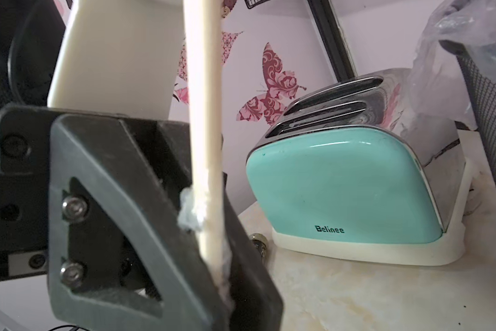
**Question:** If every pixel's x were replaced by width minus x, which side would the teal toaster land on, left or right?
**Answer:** Left.

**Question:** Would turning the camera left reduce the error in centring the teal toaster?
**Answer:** No.

